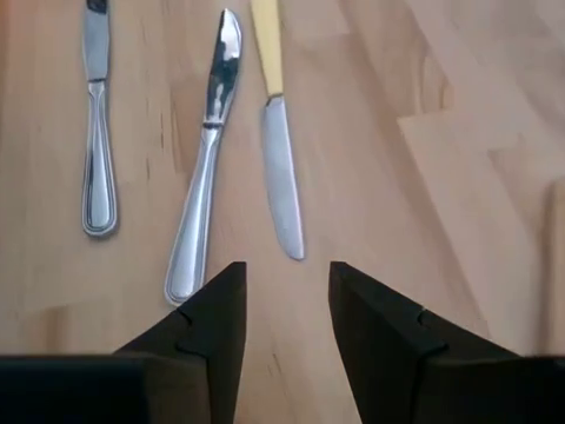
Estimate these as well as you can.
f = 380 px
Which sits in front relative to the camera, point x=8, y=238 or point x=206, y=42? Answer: point x=8, y=238
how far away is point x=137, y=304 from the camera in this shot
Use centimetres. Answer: 19.2 cm
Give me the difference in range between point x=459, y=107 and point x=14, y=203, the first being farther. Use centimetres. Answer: 4.7 cm
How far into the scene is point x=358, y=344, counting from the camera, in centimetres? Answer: 8.5 cm
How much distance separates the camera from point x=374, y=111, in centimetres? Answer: 25.1 cm
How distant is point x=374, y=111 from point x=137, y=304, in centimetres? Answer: 18.6 cm
